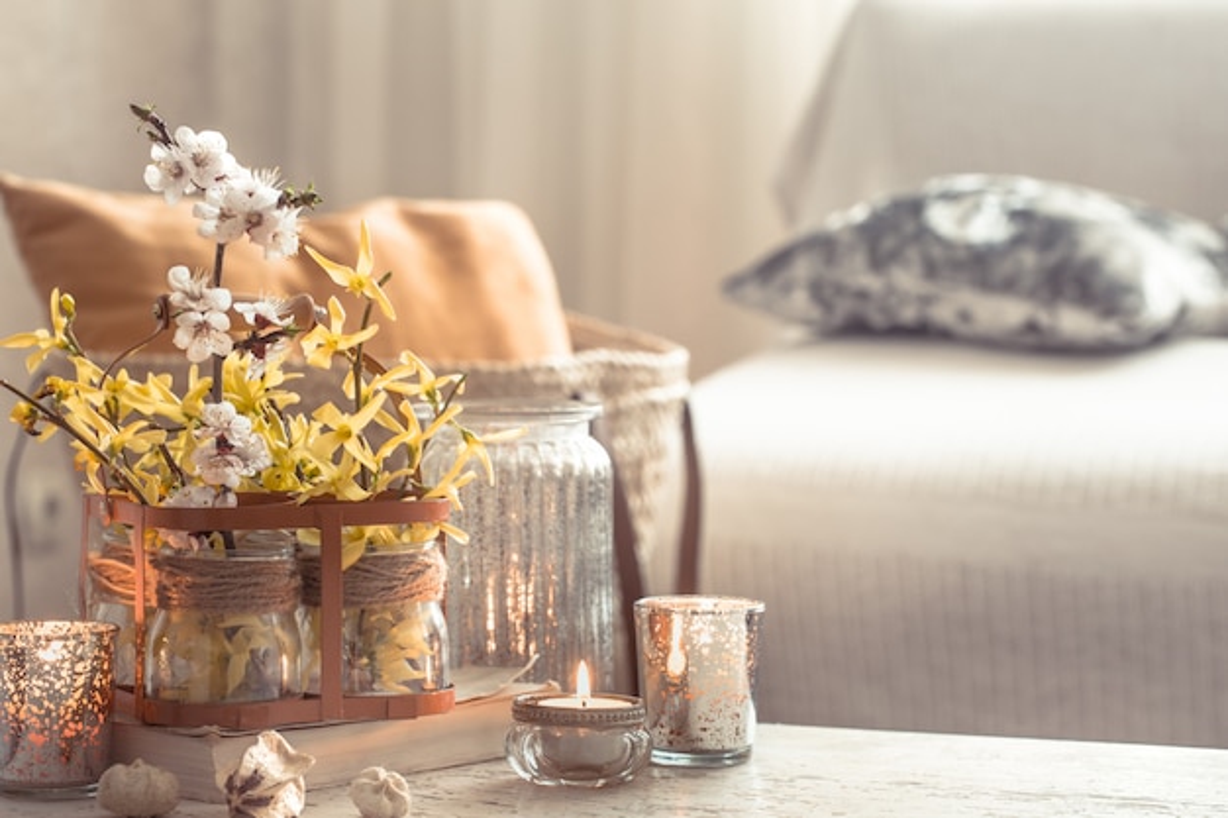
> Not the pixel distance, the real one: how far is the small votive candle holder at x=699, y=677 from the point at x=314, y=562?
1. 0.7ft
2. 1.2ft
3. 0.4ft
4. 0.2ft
1
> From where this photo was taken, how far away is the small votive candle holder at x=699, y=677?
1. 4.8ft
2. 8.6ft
1
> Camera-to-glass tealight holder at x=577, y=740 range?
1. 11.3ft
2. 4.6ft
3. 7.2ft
2
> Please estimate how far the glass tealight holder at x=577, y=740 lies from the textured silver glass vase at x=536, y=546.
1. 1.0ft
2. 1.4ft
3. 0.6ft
3
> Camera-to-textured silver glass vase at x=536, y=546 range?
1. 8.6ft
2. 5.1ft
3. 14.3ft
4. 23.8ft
2
